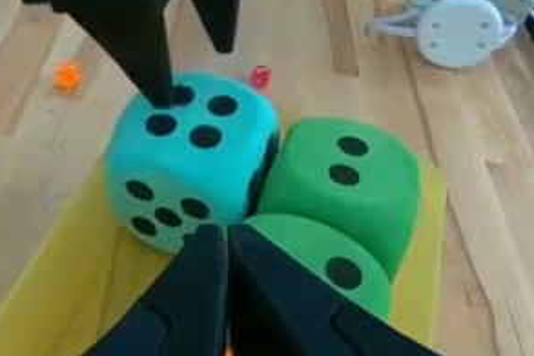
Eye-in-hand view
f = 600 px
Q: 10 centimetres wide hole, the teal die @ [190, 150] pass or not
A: yes
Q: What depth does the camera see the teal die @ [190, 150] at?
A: Roughly 12.1 inches from the viewpoint.
